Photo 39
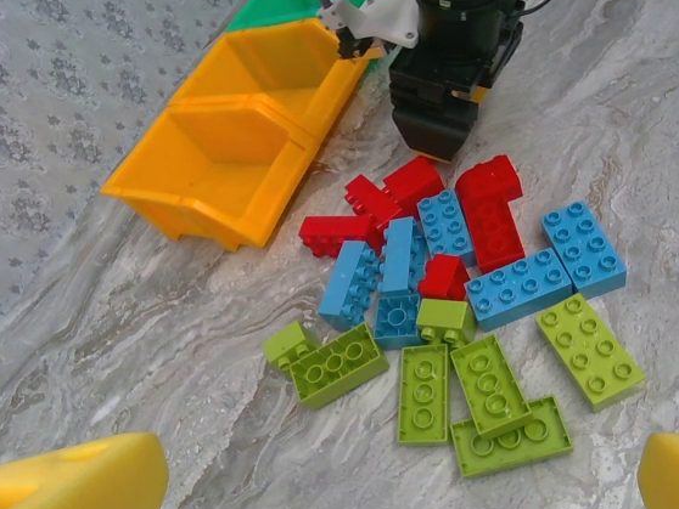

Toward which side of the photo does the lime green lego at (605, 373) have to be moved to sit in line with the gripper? left
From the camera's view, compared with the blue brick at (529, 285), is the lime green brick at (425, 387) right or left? left
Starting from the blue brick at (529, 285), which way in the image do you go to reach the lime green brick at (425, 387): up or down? down
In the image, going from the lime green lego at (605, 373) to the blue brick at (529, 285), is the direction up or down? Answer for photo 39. up
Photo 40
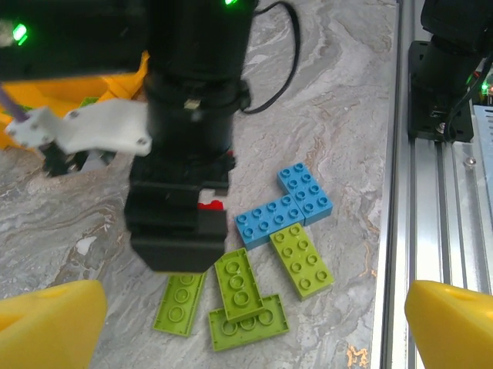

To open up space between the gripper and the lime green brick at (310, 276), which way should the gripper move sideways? left
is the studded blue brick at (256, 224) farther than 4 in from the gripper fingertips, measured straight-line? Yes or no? yes
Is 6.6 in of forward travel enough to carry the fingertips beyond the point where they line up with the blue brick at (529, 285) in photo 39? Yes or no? no
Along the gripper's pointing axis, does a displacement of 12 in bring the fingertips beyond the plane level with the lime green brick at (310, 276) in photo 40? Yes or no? yes
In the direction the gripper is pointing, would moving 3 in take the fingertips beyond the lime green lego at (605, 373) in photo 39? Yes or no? no
